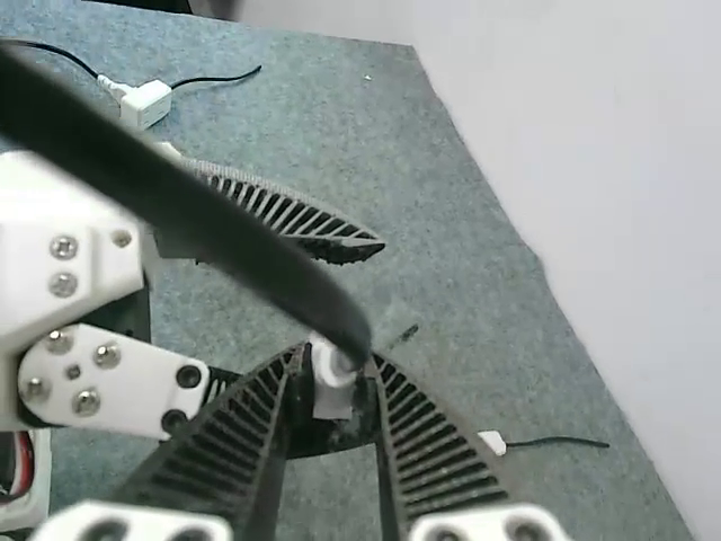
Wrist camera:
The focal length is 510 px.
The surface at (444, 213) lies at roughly 22.0 inches from the camera.
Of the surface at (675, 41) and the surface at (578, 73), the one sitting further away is the surface at (578, 73).
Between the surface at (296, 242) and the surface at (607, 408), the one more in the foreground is the surface at (296, 242).
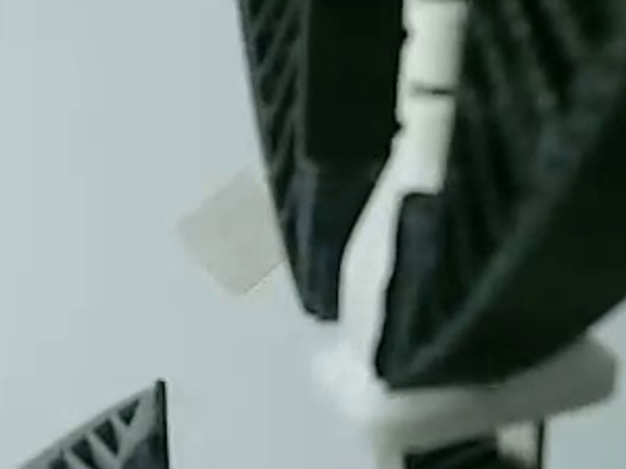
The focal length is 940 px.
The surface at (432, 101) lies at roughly 3.7 inches from the camera.
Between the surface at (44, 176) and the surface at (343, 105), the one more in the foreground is the surface at (343, 105).
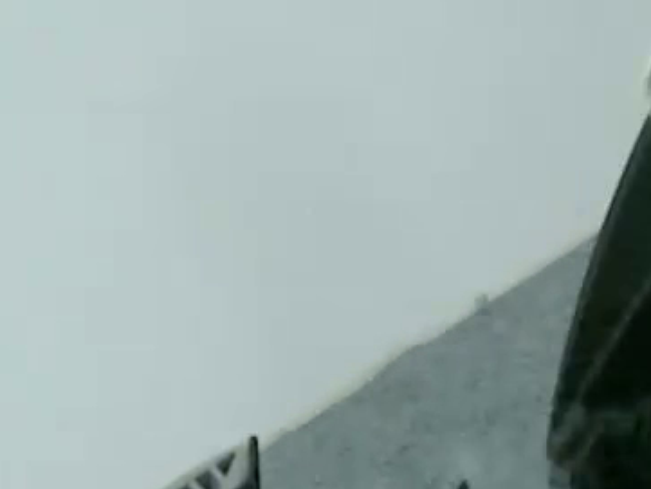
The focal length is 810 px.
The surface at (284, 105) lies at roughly 20.5 inches from the camera.
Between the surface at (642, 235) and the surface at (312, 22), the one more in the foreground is the surface at (642, 235).
